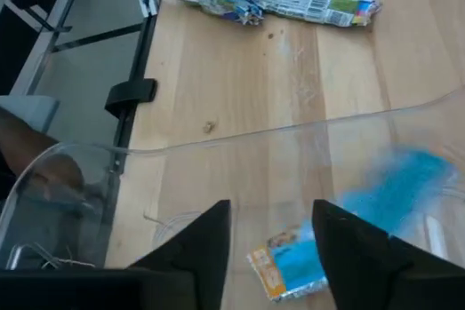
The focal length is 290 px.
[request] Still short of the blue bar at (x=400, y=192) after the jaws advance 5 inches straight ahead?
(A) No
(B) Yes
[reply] (A)
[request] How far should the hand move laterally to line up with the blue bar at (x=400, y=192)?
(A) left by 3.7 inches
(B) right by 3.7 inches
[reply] (B)
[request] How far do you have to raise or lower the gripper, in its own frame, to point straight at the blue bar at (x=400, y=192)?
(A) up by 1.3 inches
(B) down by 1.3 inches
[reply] (B)
